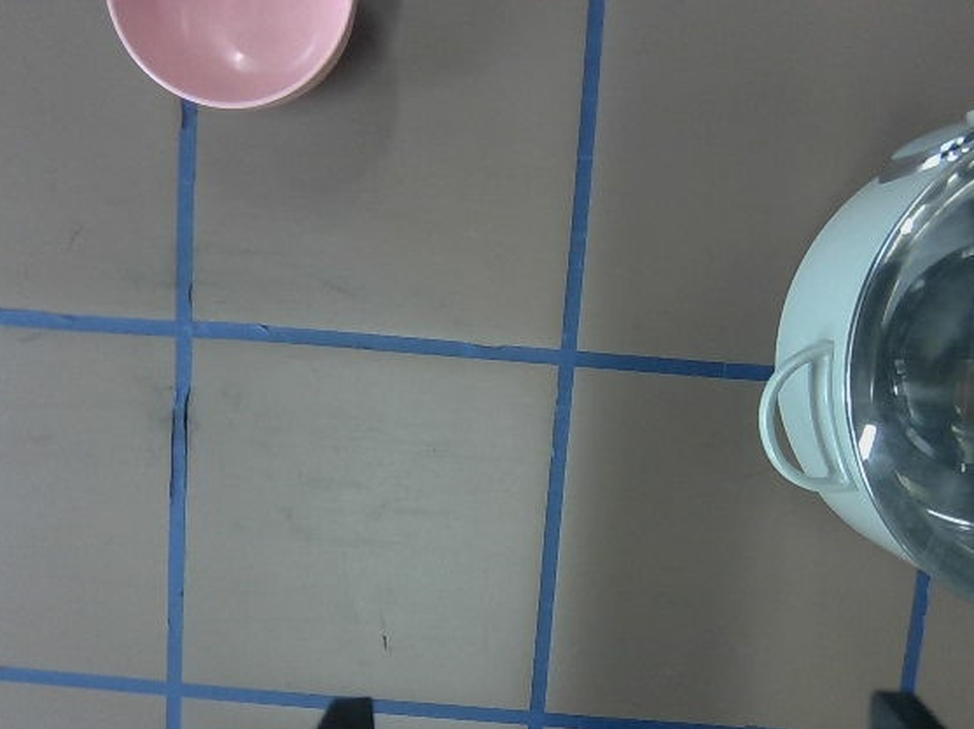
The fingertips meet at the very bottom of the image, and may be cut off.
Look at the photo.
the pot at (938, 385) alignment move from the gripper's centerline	20.6 cm to the right, then 4.7 cm up.
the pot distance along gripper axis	30.4 cm.
